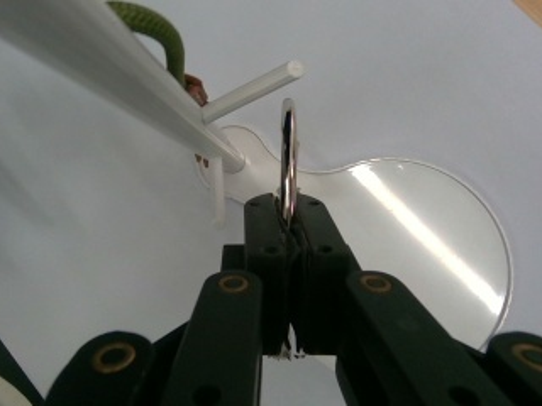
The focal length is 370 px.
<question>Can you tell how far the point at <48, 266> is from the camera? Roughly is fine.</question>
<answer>0.32 metres</answer>
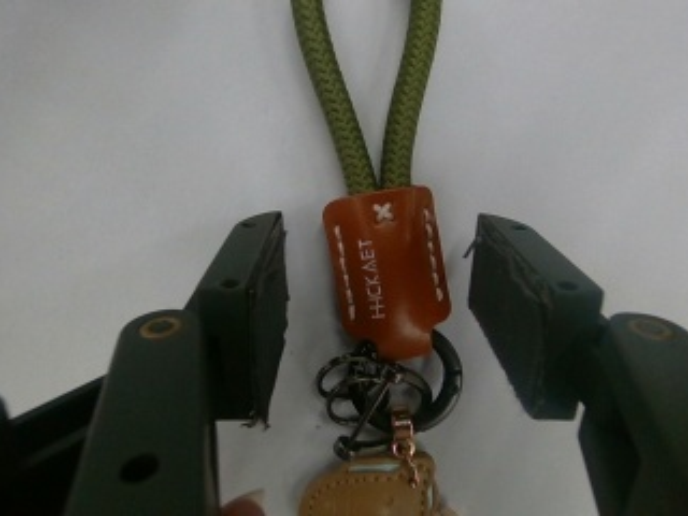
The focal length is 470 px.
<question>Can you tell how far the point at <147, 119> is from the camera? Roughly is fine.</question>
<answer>0.11 metres</answer>
